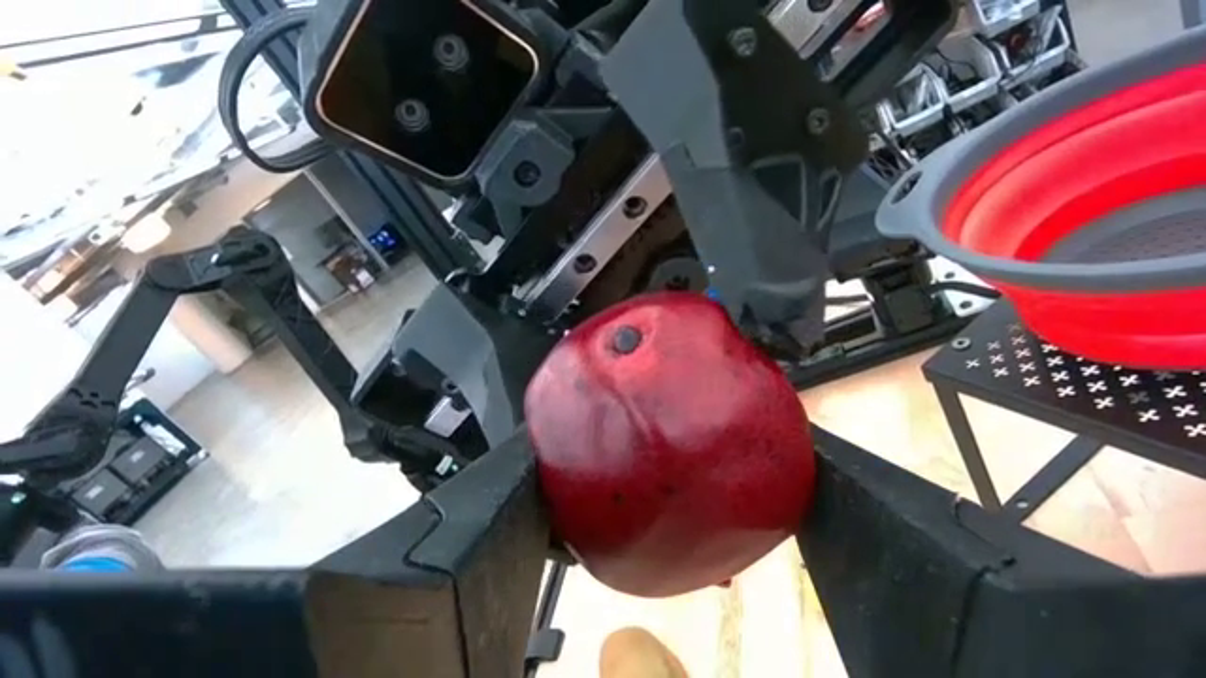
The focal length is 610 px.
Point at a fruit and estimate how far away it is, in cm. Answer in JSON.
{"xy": [668, 422], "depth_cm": 8.0}
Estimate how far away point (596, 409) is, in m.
0.083
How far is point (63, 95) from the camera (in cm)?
379.3
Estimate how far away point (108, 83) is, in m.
3.936
